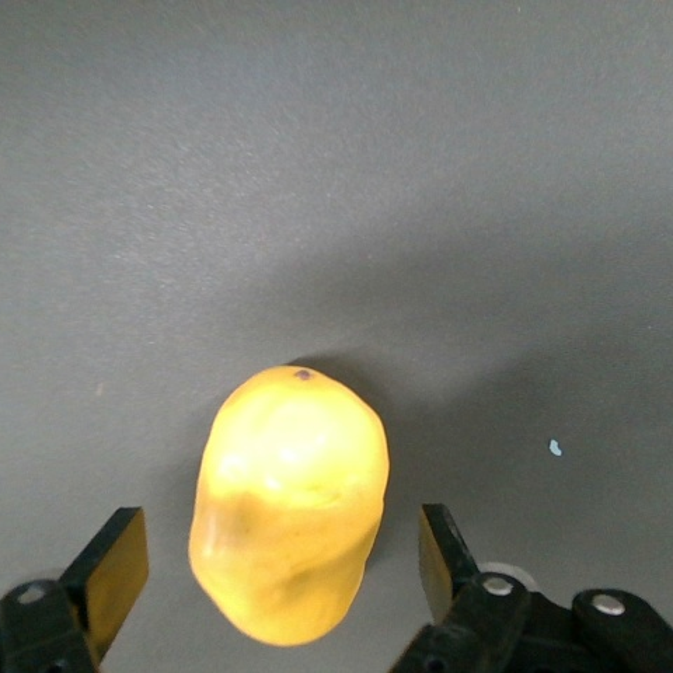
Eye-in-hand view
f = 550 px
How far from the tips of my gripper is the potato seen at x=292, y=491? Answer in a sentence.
Measured from the fingertips, the potato seen at x=292, y=491 is 24 mm away.
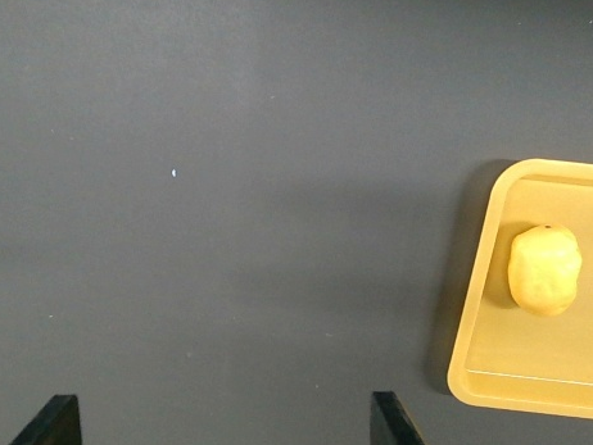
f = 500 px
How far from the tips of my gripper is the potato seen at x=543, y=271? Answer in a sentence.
Measured from the fingertips, the potato seen at x=543, y=271 is 398 mm away.
